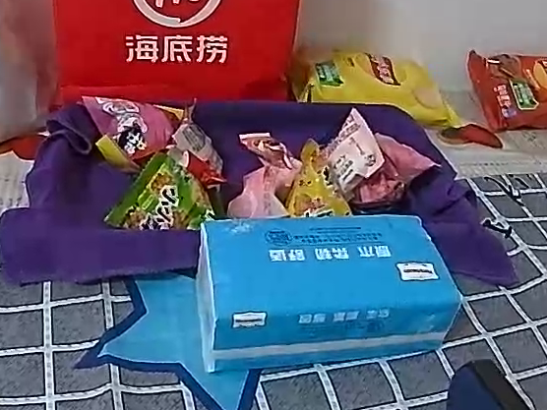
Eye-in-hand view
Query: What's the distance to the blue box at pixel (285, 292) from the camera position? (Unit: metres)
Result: 0.345 metres
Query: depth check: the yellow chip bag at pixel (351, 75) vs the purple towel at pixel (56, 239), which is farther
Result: the yellow chip bag
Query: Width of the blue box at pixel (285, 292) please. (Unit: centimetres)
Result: 9.4 centimetres
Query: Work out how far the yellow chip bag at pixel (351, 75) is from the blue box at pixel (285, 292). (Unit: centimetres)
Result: 35.6 centimetres
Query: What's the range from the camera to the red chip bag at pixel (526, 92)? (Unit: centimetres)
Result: 66.0 centimetres
